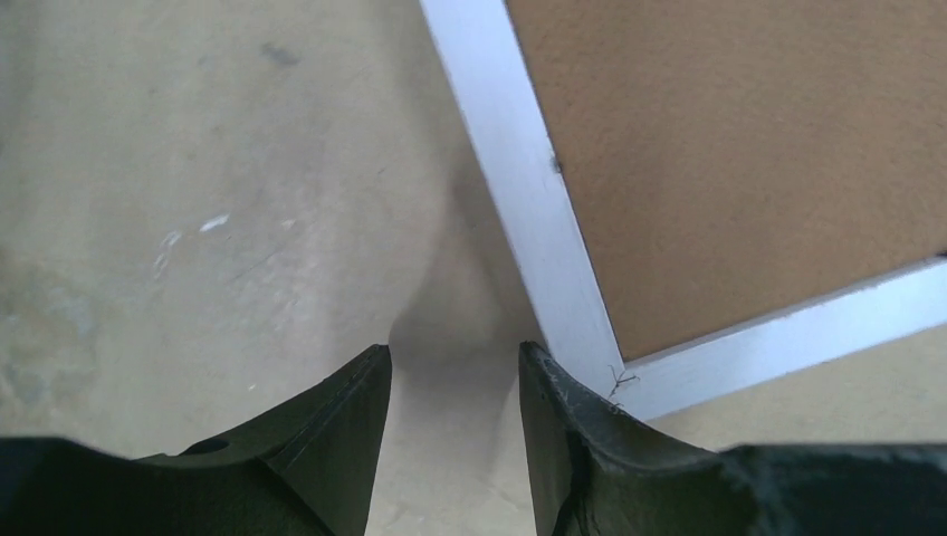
gripper pushed 3.1 cm where it points... still short of the brown backing board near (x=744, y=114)? Answer: Yes
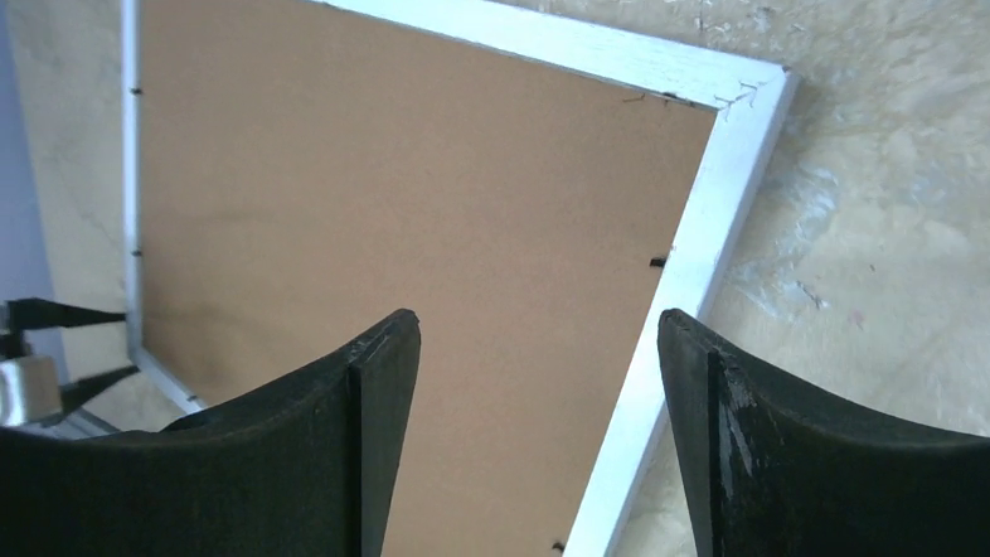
gripper pushed 32 cm where it points... still short of the brown backing board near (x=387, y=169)? Answer: No
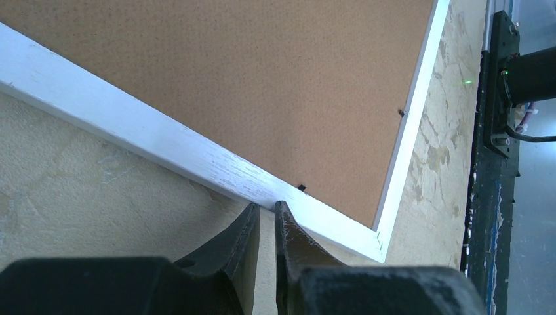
gripper pushed 3.6 cm where it points... still short of the white bar near (x=43, y=80)? Answer: No
